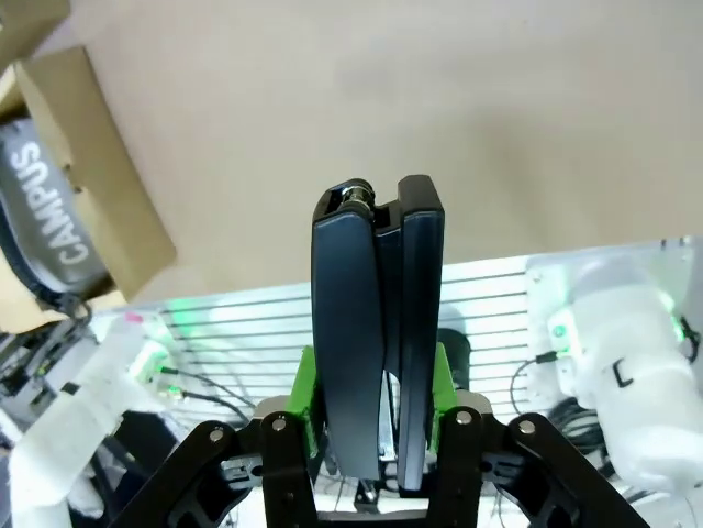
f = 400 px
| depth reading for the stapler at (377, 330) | 11 centimetres |
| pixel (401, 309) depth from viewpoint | 10 centimetres |
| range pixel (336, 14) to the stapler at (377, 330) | 23 centimetres |
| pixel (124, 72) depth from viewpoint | 29 centimetres |
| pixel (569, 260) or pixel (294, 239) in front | pixel (294, 239) |
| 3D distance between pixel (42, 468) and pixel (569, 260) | 77 centimetres |
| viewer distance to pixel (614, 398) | 32 centimetres |
